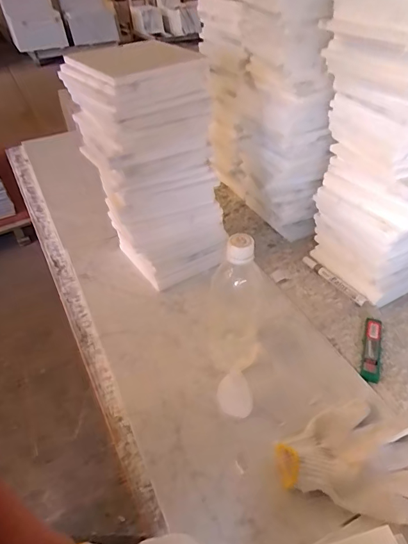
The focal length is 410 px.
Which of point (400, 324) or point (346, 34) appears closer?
point (346, 34)

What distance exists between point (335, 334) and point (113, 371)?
13.36 inches

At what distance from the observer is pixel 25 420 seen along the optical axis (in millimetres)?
1408

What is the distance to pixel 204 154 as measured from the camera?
0.626 m

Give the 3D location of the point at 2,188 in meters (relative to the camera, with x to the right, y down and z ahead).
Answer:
(-1.012, -0.423, 2.077)

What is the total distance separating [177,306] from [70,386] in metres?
0.998

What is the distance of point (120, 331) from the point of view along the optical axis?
65.5 cm

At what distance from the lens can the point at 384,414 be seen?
0.511 m

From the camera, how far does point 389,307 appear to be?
67.7 cm

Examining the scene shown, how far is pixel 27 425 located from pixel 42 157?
2.913 ft

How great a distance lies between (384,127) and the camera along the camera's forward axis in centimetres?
53.1

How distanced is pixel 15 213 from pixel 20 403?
3.580 feet

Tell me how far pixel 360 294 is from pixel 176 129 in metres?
0.392

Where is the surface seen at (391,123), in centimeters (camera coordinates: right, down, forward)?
(24.2, -19.1, 52.0)

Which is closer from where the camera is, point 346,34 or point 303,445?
point 303,445

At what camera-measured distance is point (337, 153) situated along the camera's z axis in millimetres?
610

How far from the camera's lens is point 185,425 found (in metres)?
0.515

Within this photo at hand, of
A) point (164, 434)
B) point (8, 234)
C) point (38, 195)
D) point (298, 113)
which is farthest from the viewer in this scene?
point (8, 234)

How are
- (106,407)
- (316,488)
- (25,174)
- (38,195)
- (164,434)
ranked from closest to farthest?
1. (316,488)
2. (164,434)
3. (106,407)
4. (38,195)
5. (25,174)

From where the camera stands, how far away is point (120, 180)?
588 mm

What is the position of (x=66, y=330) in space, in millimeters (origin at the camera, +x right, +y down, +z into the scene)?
(-595, 255, 1797)

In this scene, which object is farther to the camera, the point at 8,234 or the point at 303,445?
the point at 8,234

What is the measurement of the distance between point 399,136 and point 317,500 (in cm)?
44.1
